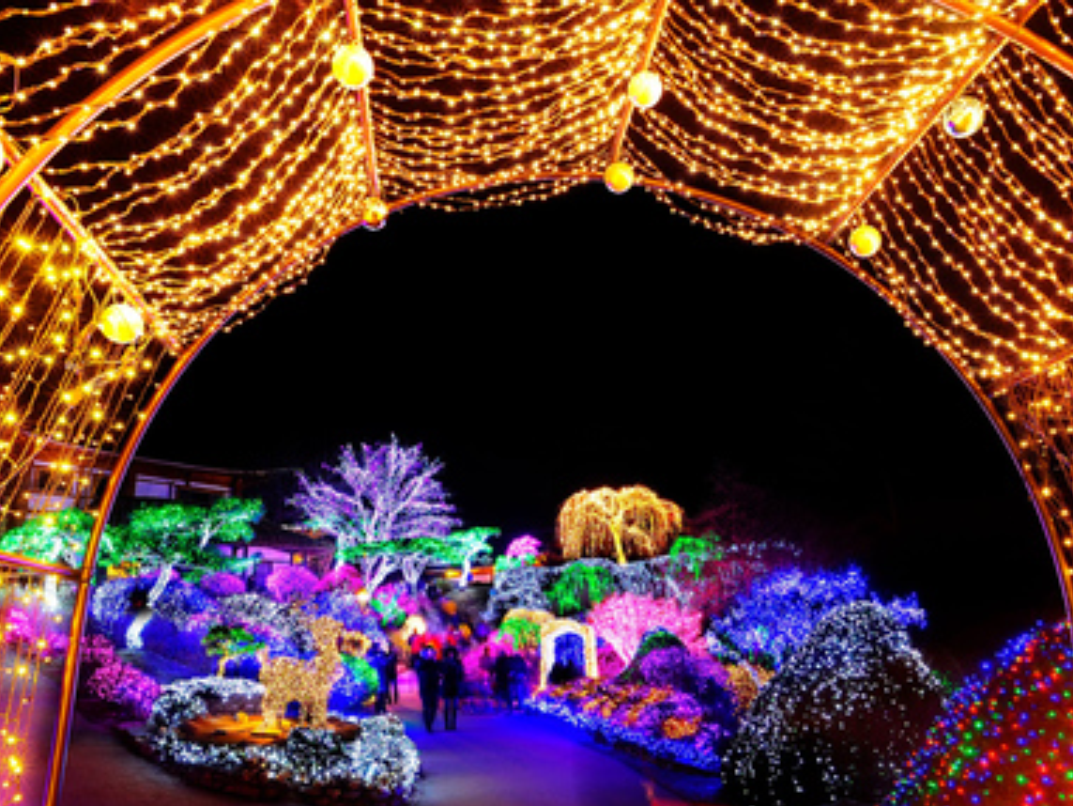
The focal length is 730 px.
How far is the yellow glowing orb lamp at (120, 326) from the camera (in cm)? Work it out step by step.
Edges: (96, 323), (145, 323)
Physical size ≈ 21.4 cm
Size in pixels = 145 - 96 = 49 px
Distance = focal length * physical size / size in pixels = 730 * 21.4 / 49 = 318.8 cm
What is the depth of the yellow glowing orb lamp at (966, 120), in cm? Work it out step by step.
Edges: (941, 117), (984, 117)
Physical size ≈ 18.5 cm
Size in pixels = 984 - 941 = 43 px
Distance = focal length * physical size / size in pixels = 730 * 18.5 / 43 = 314.1 cm
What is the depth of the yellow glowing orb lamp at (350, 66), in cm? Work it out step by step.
Edges: (352, 43), (352, 90)
Physical size ≈ 18.9 cm
Size in pixels = 90 - 43 = 47 px
Distance = focal length * physical size / size in pixels = 730 * 18.9 / 47 = 293.6 cm
